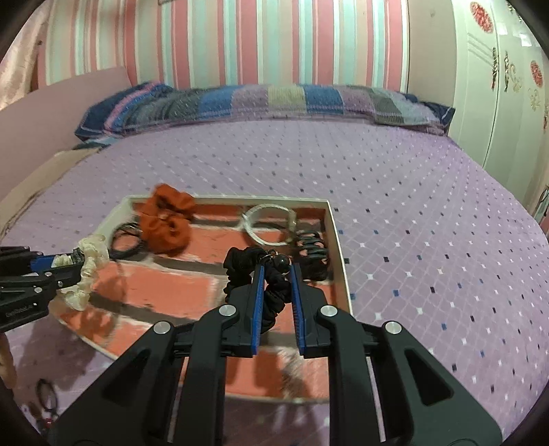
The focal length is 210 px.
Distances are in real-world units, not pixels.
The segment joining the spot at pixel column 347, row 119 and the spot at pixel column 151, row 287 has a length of 91.2cm.
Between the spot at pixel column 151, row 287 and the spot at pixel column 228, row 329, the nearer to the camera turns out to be the spot at pixel column 228, row 329.
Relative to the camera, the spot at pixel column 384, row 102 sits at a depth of 82.9cm.
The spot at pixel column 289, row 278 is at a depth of 11.6cm.
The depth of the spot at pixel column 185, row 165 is 46.4cm.
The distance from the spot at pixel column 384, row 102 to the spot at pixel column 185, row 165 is 95.2cm.
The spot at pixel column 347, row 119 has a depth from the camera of 81.0cm.
